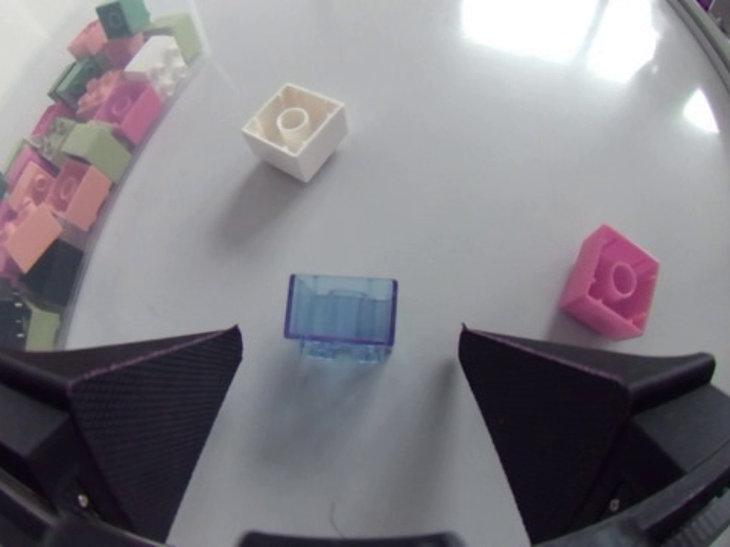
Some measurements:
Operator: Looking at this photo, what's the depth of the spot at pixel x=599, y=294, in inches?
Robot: 4.1 in
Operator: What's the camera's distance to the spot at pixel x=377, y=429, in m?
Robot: 0.114 m
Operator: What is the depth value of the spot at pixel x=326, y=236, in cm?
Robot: 13.5 cm
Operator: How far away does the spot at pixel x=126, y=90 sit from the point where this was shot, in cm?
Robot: 13.0 cm
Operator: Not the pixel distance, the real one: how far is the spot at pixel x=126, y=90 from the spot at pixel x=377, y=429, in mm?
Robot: 199 mm
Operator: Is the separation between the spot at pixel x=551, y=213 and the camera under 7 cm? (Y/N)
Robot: N
